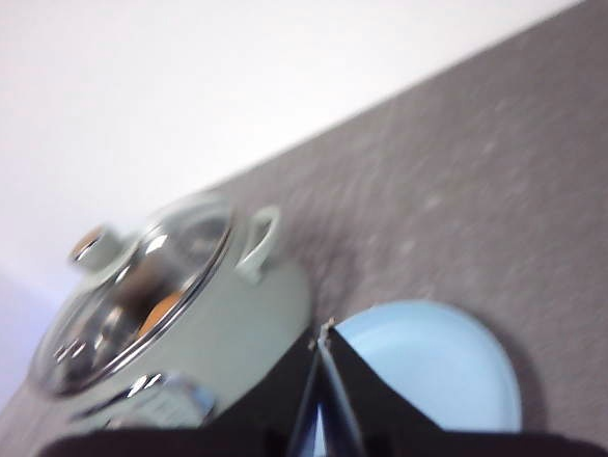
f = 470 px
I need to know whether the steamer at pixel (219, 321) is less than 17 cm from the hand's fingertips.

no

Sideways, where's the plate at pixel (437, 363) compared to the fingertips (centimeters)? Leave out the unit. Count right as positive.

8.6

How far in front of the end effector tip, along its axis, is the plate at pixel (437, 363) (centimeters)? Leave out the unit.

17.4

